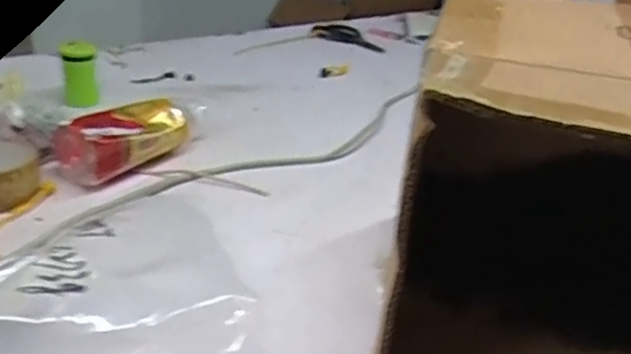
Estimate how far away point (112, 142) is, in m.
0.694
